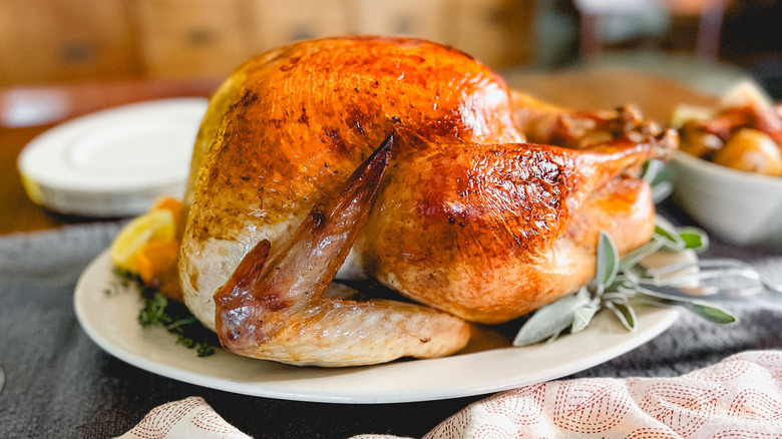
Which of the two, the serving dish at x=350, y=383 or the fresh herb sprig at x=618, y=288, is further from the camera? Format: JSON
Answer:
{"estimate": "fresh herb sprig"}
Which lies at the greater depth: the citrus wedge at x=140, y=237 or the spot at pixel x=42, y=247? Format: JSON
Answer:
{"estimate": "spot at pixel x=42, y=247"}
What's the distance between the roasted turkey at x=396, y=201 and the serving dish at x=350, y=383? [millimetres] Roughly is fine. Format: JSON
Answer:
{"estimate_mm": 113}
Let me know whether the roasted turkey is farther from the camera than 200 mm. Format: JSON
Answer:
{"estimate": true}
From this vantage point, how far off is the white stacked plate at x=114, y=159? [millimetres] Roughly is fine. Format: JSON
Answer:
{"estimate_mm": 872}
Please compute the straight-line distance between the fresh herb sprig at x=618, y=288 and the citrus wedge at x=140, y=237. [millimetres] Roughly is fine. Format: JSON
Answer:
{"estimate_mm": 353}
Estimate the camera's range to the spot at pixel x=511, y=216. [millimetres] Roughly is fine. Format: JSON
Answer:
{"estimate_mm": 515}
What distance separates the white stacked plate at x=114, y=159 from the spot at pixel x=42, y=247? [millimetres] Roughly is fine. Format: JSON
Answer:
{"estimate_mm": 170}
